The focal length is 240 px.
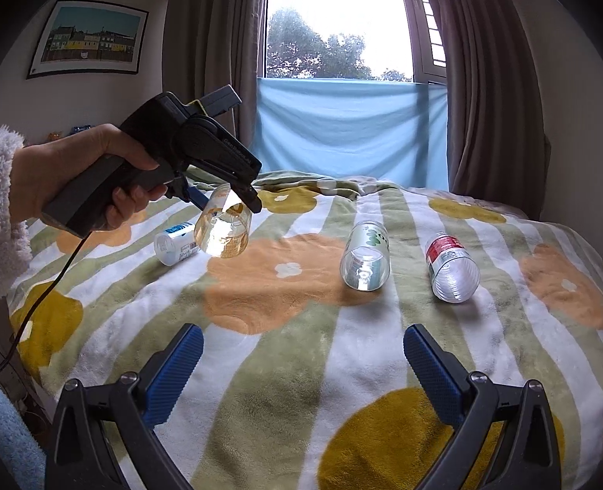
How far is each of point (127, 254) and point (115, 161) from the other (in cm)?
35.3

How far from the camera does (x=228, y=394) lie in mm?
155

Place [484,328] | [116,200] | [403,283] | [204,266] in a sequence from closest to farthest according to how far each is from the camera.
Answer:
[116,200], [484,328], [403,283], [204,266]

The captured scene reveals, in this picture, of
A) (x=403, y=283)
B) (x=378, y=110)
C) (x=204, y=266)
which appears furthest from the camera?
(x=378, y=110)

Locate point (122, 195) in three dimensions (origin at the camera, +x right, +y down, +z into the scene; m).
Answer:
(-0.136, -0.040, 0.142)

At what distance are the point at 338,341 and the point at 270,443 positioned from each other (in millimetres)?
114

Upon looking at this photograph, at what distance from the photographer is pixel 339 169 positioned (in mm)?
1214

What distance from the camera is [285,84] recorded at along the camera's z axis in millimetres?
1106

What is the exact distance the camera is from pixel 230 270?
360 millimetres

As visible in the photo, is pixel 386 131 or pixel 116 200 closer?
pixel 116 200

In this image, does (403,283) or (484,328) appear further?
(403,283)

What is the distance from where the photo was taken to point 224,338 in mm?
224

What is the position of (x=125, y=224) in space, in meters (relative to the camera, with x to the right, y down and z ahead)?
(-0.466, -0.061, 0.511)

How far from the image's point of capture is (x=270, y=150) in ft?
4.192

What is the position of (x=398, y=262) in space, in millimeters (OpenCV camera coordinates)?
(158, 27, 367)

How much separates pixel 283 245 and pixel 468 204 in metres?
0.553

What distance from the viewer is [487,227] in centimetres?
43.2

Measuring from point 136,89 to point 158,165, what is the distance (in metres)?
1.419

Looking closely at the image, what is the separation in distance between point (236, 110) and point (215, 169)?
1.101 m

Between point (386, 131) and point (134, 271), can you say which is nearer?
point (134, 271)

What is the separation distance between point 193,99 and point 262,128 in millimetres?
450

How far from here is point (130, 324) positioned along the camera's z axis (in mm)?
221

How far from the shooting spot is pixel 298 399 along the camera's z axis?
0.154 m
